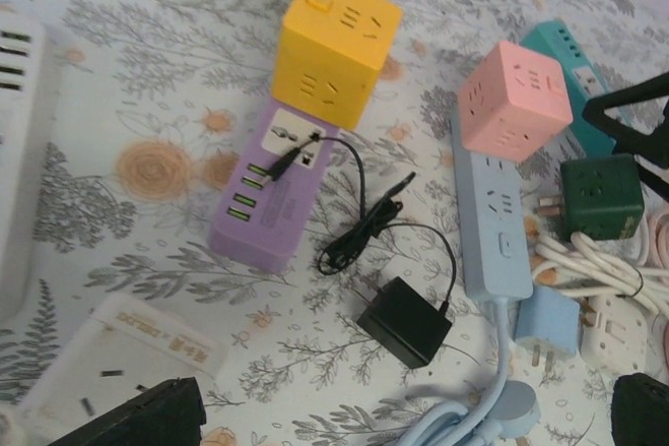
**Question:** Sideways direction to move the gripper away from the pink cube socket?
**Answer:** left

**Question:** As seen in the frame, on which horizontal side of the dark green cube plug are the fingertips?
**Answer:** left

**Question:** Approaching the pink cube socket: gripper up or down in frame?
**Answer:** up

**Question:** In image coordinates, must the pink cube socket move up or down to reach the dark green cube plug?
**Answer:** down

